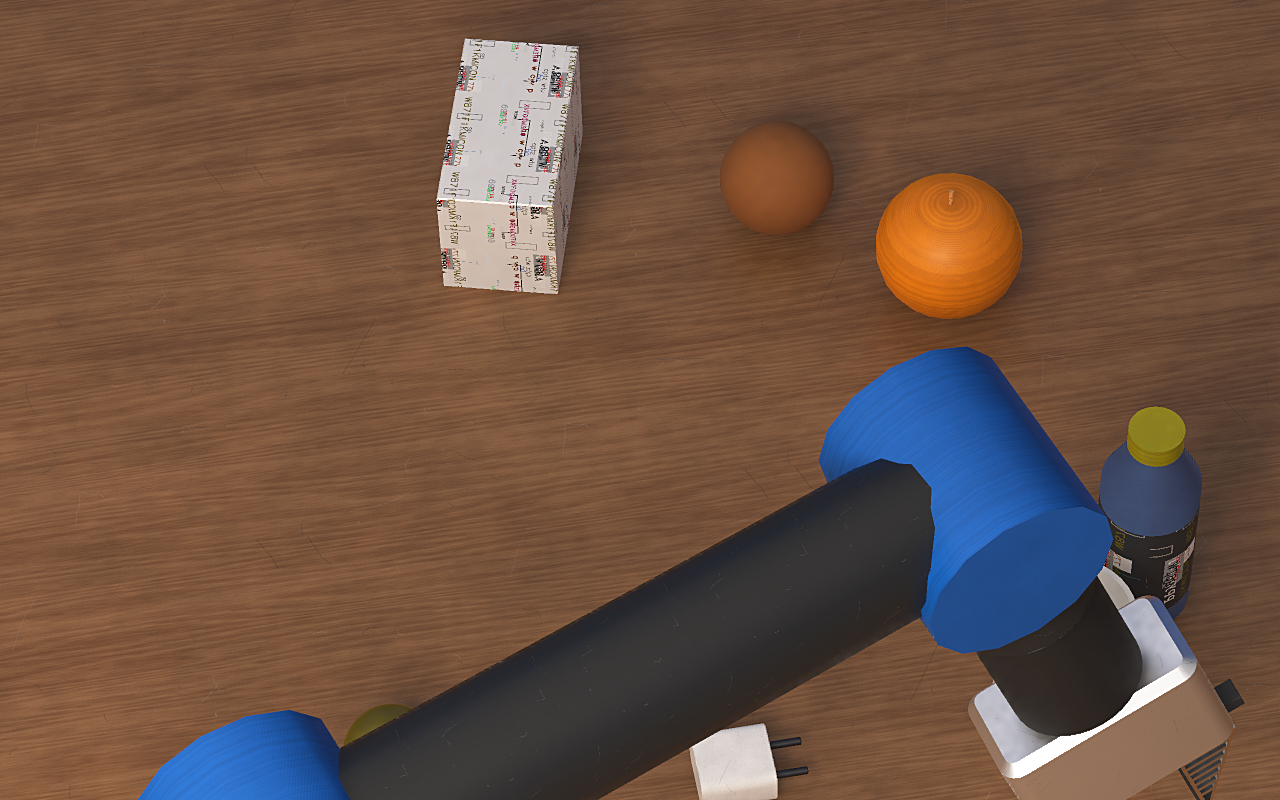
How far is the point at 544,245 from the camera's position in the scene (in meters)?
2.76

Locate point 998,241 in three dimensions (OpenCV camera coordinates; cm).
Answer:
(20.3, -9.0, 272.6)

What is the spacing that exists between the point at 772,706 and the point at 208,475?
0.35m

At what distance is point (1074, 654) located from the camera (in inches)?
81.62

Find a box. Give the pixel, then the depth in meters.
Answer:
(510, 166), 2.746 meters

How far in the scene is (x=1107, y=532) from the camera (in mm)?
2013

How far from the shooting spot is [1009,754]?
2124 millimetres

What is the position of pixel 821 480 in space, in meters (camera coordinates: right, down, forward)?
(0.102, 0.045, 2.707)

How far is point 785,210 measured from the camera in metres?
2.77

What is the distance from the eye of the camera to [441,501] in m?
2.70

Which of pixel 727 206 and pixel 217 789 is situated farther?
pixel 727 206

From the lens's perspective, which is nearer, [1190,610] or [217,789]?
[217,789]

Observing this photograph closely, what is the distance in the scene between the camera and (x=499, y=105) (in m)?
2.77

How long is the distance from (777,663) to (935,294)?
80.1cm

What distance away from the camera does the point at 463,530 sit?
269.2 centimetres

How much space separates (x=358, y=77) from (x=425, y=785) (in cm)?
107.9

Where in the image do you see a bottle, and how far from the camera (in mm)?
(1153, 508), 2557 mm

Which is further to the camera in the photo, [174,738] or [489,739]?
[174,738]

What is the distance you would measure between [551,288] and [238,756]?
3.123ft
